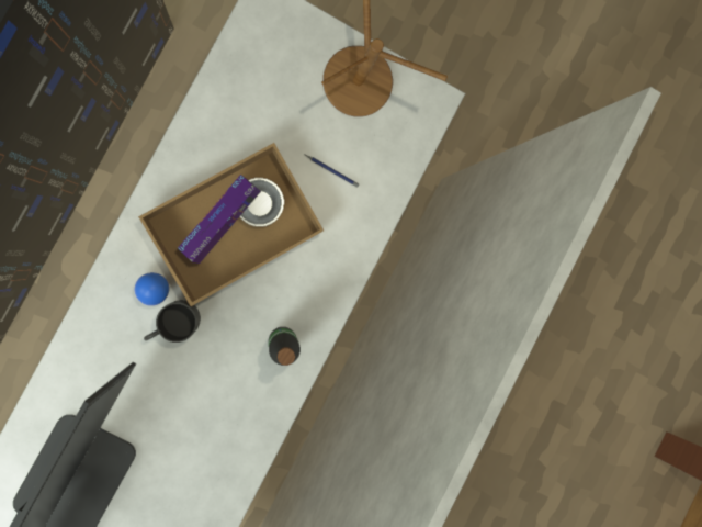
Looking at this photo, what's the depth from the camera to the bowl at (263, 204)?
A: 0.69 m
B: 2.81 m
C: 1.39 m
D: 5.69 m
C
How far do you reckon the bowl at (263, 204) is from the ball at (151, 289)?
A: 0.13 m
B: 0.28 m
B
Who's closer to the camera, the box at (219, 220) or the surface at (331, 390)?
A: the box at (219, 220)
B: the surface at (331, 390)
A
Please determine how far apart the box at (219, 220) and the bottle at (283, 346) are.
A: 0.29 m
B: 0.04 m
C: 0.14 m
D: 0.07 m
A
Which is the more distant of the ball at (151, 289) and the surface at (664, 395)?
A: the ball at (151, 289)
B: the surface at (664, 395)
B
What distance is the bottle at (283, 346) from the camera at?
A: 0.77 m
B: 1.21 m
B
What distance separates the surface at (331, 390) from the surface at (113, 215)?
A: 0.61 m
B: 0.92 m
B
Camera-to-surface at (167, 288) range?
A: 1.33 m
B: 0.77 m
A
